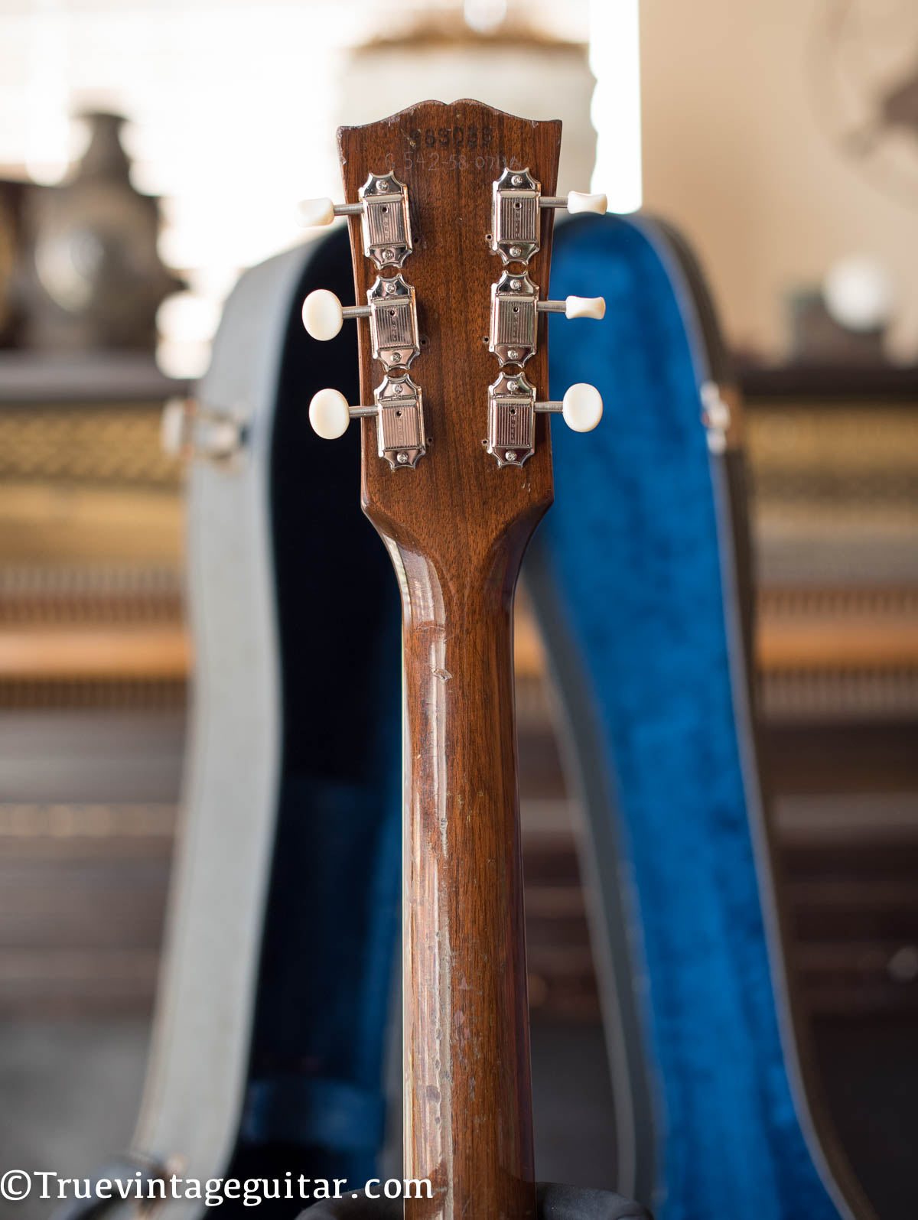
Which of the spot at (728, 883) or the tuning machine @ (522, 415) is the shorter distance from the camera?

tuning machine @ (522, 415)

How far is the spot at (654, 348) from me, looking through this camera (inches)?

36

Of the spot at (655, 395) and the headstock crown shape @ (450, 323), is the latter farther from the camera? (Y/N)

N.

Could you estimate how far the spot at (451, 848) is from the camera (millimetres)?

623

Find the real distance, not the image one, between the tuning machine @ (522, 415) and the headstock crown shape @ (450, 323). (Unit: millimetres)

45

